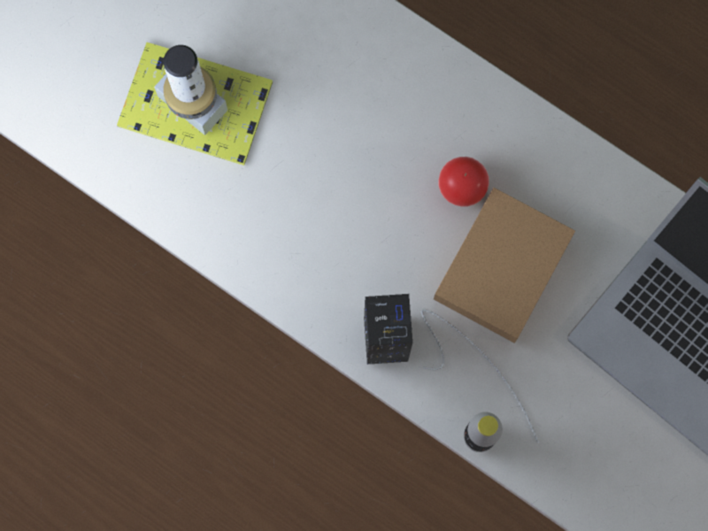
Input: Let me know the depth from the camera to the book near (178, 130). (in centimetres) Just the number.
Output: 264
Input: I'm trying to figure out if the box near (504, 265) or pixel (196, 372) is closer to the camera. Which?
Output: box near (504, 265)
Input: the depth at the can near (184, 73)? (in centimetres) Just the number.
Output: 243
